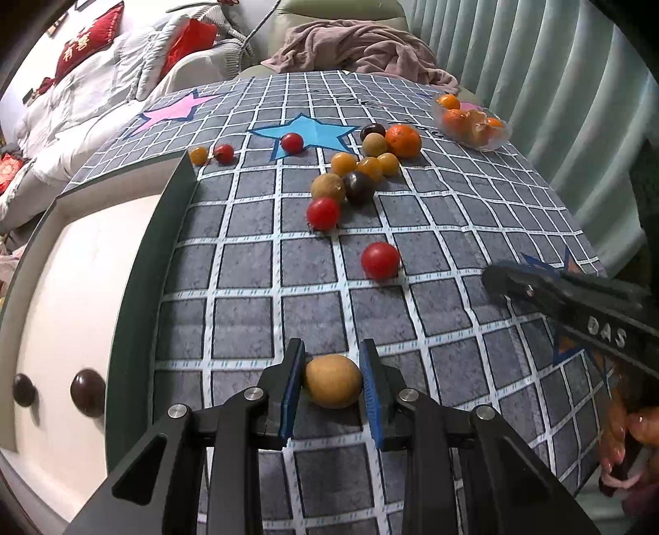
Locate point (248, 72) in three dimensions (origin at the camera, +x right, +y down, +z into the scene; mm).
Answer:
(-300, -748, 644)

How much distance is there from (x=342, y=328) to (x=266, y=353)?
0.04 m

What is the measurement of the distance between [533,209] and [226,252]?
320 mm

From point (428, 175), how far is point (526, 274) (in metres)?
0.15

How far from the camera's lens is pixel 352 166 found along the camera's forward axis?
0.648 ft

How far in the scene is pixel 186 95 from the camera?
384 millimetres

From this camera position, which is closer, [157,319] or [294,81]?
[157,319]

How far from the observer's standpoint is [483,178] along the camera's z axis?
0.24 m

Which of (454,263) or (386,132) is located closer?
(454,263)

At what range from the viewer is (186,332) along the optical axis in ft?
0.41

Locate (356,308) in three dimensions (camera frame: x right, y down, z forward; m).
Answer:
(0.014, 0.015, 0.142)

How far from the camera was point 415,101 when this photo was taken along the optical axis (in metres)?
0.38

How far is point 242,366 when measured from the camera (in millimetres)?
120

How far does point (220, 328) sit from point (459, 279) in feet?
0.50

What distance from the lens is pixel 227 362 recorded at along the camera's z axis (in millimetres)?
120

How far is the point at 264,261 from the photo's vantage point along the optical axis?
0.508 feet

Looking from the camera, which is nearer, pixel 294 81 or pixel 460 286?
pixel 460 286

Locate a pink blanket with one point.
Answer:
(362,49)
